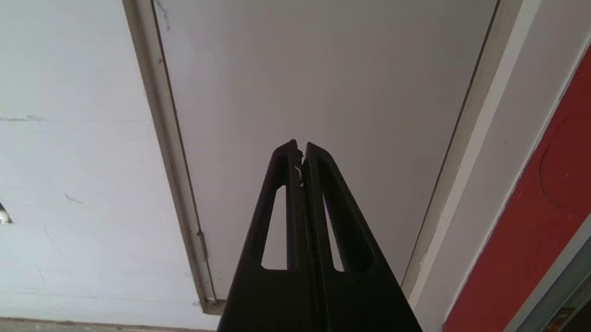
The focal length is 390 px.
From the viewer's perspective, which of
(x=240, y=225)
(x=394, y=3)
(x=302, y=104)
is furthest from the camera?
(x=240, y=225)

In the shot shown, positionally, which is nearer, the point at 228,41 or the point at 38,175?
the point at 228,41

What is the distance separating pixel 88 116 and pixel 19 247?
0.495 metres

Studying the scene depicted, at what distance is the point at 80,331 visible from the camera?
1.131 meters

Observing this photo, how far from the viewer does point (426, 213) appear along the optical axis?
84.5 centimetres

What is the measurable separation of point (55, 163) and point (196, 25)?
0.409m

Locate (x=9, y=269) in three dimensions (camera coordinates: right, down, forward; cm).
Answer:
(-76.7, 27.6, 95.3)

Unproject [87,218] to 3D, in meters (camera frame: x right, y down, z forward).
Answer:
(-0.471, 0.119, 0.823)

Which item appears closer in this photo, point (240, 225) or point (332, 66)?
point (332, 66)

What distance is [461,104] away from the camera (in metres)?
0.676

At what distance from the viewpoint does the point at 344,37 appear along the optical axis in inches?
23.73

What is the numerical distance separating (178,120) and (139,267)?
1.476 feet

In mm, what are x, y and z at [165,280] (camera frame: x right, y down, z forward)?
(-342, 299, 970)

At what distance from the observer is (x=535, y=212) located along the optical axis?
67.4 cm

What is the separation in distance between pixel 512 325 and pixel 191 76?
73.3 cm

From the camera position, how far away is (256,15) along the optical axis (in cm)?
58.1

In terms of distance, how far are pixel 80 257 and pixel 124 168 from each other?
35.8 cm

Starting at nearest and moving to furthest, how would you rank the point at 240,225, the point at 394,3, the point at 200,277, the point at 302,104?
1. the point at 394,3
2. the point at 302,104
3. the point at 240,225
4. the point at 200,277

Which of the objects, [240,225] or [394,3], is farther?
[240,225]

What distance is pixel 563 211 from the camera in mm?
609

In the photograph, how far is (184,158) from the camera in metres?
0.756

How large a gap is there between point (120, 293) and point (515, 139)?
1.001 m

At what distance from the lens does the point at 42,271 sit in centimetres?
95.7
